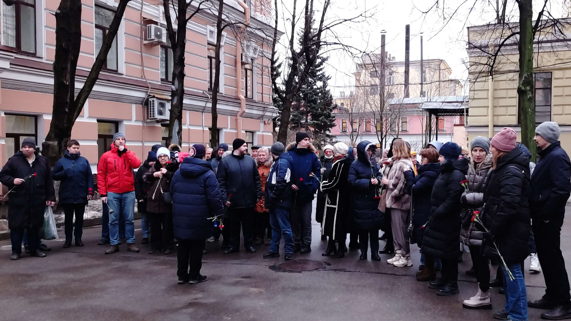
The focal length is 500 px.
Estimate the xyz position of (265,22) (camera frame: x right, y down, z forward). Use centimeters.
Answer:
(-90, -633, 2281)

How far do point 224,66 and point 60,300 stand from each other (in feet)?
53.4

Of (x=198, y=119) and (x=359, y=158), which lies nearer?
(x=359, y=158)

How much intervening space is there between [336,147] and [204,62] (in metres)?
13.0

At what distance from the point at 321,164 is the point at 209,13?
34.6 feet

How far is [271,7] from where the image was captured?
1805cm

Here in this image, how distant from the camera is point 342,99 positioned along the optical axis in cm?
4872

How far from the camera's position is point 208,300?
18.7 ft

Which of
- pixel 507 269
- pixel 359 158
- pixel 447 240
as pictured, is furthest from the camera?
pixel 359 158

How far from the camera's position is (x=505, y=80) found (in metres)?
21.3

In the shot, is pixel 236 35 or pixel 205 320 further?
pixel 236 35

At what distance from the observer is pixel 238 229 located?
8.52m

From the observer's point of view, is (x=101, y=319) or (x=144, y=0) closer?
(x=101, y=319)

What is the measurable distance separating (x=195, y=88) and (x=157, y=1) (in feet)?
11.5

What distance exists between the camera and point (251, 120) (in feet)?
75.9

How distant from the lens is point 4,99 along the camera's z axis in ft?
39.9

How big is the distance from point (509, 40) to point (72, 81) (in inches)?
706

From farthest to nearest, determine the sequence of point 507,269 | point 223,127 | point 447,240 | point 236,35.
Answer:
point 223,127 → point 236,35 → point 447,240 → point 507,269

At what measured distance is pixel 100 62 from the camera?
11.3 metres

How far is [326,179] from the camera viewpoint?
392 inches

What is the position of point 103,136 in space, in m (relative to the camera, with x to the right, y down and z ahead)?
(-5.69, -0.76, 15.53)

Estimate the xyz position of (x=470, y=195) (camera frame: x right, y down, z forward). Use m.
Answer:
(1.98, 0.37, 5.32)

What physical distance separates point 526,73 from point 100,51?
35.2ft
